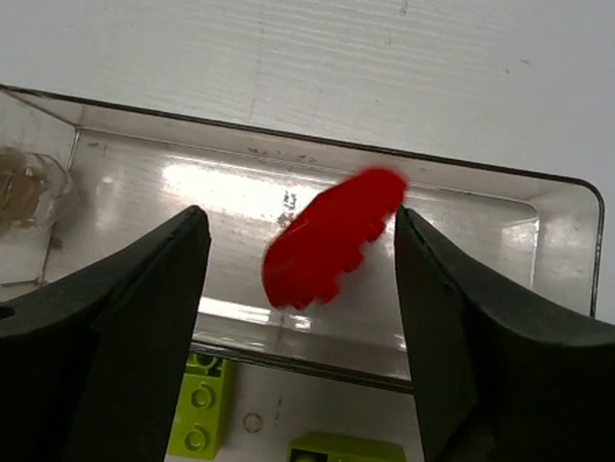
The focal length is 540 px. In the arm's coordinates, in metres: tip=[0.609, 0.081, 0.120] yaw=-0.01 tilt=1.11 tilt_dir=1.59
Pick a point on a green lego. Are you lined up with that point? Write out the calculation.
Green lego: at (320, 457)
Spot straight below the gripper: (313, 236)
Gap right in the picture ≈ 0.003 m
Gap up in the picture ≈ -0.086 m
Picture right, in the arm's axes = (cos(yaw), sin(yaw)) = (cos(-0.01), sin(-0.01)) = (1.000, -0.010)
Picture up, in the arm's axes = (-sin(yaw), cos(yaw)) = (0.010, 1.000)
Move = gap right × picture right + gap up × picture up = 0.003 × (1.000, -0.010) + (-0.086) × (0.010, 1.000) = (0.002, -0.086) m
New position = tip + move = (0.609, 0.081) + (0.002, -0.086) = (0.611, -0.005) m
Distance to move = √(0.002² + (-0.086)²) = 0.086 m
Lined up (within 0.02 m)? 0.086 ≥ 0.02, so no
